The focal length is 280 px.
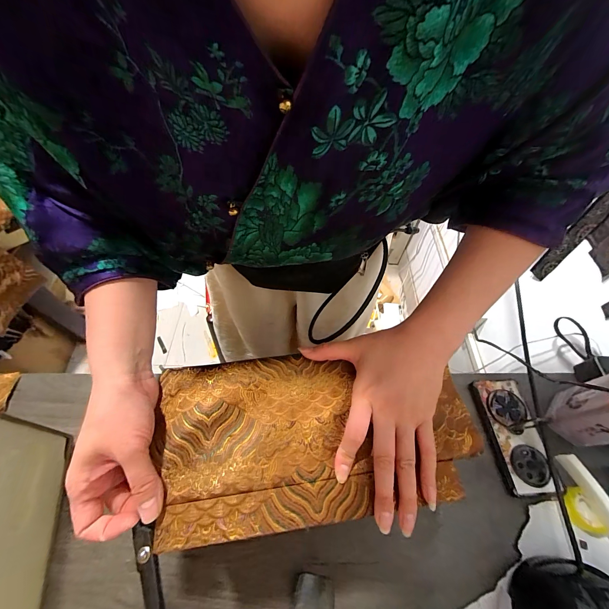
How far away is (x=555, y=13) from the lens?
0.471 feet

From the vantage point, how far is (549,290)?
0.592 m

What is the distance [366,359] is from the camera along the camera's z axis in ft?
0.949

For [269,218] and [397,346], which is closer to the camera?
[269,218]

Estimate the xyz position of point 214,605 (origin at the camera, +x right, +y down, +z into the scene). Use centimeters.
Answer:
(-10.8, 36.3, 34.0)

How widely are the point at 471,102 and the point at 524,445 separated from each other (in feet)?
1.570

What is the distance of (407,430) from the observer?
0.262 m

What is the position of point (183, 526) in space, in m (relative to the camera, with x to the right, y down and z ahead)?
(-0.101, 0.184, 0.234)

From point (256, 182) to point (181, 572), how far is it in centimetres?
46.7

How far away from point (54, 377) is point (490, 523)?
0.721m

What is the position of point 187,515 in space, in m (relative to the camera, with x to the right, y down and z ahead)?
(-0.099, 0.178, 0.238)

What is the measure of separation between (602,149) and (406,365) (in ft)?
0.774

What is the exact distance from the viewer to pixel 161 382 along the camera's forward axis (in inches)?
11.62

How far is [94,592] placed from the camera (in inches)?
13.47

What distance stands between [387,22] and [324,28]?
33 mm

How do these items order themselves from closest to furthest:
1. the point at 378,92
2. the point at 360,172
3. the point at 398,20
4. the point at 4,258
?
the point at 398,20 < the point at 378,92 < the point at 360,172 < the point at 4,258

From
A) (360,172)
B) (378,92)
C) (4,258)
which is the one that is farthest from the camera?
(4,258)

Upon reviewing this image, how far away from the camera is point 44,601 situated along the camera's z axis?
1.093 feet

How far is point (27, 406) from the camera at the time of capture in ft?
1.522

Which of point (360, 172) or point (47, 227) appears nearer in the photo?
point (360, 172)

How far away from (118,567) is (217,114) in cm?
51.5

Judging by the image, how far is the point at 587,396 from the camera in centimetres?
40.2
